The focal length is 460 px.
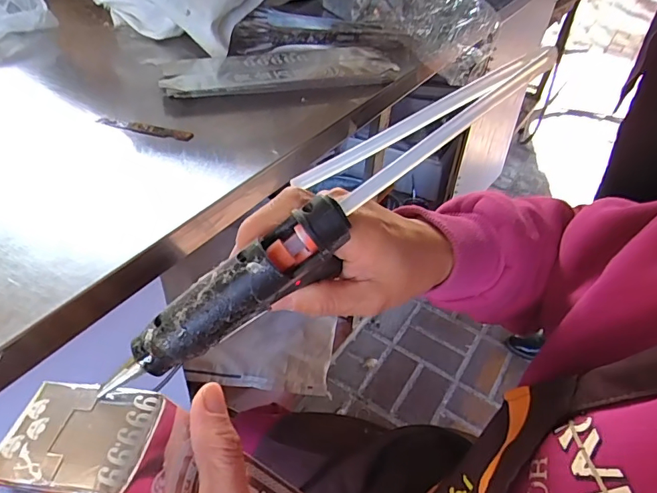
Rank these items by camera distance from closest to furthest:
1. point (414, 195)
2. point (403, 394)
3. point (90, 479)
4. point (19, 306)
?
point (90, 479) → point (19, 306) → point (403, 394) → point (414, 195)

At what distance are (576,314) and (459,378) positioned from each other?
1020 mm

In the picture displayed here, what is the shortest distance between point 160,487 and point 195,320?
0.218 feet

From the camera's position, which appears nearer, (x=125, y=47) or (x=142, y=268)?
(x=142, y=268)

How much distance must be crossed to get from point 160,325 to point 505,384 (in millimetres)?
1269

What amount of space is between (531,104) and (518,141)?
162 mm

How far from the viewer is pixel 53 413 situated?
186 millimetres

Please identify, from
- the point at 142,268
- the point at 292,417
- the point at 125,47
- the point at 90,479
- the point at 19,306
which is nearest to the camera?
the point at 90,479

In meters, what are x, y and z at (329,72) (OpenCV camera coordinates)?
(0.002, -0.208, 0.556)

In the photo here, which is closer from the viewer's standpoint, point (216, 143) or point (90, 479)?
point (90, 479)

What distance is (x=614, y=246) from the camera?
34.2cm

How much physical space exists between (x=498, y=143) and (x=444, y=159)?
0.303m

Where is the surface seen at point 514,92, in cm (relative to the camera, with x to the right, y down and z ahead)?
(67.3, -55.8, 168.0)

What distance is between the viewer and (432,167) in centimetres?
154.1

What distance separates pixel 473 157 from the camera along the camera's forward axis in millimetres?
1613

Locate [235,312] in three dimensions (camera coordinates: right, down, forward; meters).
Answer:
(-0.036, 0.026, 0.182)

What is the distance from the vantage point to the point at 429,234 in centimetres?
28.6

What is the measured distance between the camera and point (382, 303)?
0.805ft

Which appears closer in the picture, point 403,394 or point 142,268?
point 142,268

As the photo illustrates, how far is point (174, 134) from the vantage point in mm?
465

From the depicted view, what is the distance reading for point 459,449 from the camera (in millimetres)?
510

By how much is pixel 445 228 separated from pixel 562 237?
12.6 centimetres

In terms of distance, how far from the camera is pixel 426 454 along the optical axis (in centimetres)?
50.1
